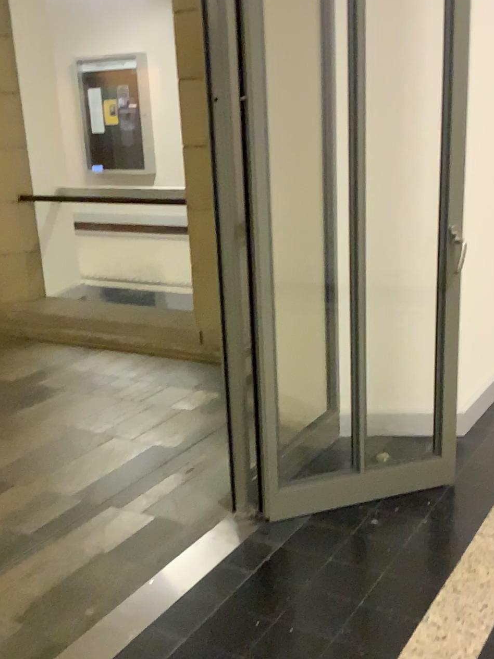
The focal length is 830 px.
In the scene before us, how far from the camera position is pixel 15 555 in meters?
3.05

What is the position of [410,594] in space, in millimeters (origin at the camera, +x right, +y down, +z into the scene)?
(535, 866, 2676)

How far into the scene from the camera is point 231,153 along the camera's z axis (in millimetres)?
2852

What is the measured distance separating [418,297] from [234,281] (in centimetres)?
118

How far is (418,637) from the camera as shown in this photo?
8.04 ft

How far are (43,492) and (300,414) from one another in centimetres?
120

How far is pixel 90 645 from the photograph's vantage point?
250cm

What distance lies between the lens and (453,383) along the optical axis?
3.29 metres

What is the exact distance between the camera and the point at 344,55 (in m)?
3.37

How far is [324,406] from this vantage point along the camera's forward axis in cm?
387

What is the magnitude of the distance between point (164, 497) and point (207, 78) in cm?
170

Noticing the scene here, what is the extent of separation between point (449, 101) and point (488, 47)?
50.4 inches

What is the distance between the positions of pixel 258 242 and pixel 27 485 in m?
1.61

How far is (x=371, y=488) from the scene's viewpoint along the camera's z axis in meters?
3.26

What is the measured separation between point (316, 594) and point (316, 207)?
1711 millimetres

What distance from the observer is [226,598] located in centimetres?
271

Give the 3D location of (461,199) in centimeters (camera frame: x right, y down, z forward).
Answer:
(79, -48, 307)

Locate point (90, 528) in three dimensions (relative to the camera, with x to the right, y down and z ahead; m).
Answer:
(-0.61, 0.78, 3.23)
